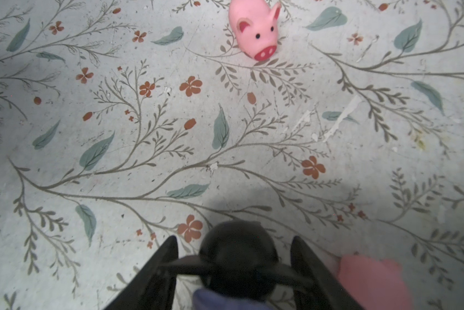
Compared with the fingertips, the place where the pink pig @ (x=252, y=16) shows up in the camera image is higher.
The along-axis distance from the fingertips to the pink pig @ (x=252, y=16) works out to 8.6 centimetres.
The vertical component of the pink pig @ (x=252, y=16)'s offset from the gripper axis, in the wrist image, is 10.0 centimetres up.
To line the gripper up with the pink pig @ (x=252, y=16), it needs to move 1.4 centimetres to the right.
